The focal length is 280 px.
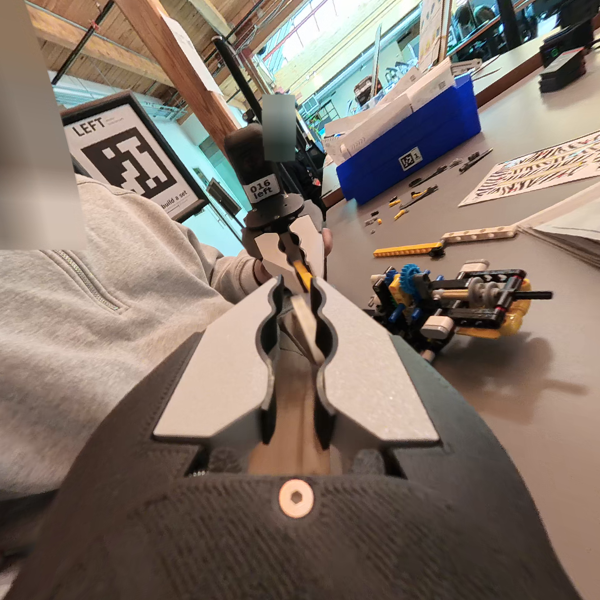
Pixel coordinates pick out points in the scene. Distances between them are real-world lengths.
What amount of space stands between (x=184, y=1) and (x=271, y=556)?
19.632 ft

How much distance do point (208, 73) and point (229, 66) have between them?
4.574ft

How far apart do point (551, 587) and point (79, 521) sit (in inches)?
3.07

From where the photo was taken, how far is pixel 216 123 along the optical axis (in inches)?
71.70

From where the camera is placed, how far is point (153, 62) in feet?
14.693

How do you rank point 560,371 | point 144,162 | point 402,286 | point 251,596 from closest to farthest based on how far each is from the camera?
point 251,596 < point 560,371 < point 402,286 < point 144,162

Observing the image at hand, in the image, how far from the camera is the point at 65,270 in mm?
254

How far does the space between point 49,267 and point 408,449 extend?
0.998ft

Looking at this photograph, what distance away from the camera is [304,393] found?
0.267 m

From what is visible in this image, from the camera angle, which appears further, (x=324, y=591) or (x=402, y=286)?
(x=402, y=286)

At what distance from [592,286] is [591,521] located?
0.135 m

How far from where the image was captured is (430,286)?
0.198 meters

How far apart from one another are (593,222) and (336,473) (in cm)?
24.4

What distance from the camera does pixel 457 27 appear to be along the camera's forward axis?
12.726ft

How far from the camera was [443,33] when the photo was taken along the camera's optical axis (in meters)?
0.984

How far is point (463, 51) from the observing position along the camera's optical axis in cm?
360.2

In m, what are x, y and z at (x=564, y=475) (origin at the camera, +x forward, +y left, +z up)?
(0.117, -0.110, -0.073)

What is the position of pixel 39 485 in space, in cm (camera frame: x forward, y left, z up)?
(18.4, 17.2, -12.3)

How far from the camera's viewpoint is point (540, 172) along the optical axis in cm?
31.6

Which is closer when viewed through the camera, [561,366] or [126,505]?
[126,505]

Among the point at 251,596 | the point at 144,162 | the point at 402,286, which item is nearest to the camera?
the point at 251,596

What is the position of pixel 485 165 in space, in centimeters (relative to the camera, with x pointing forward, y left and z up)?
(41.8, -27.2, 19.6)

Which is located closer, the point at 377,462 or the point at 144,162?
the point at 377,462
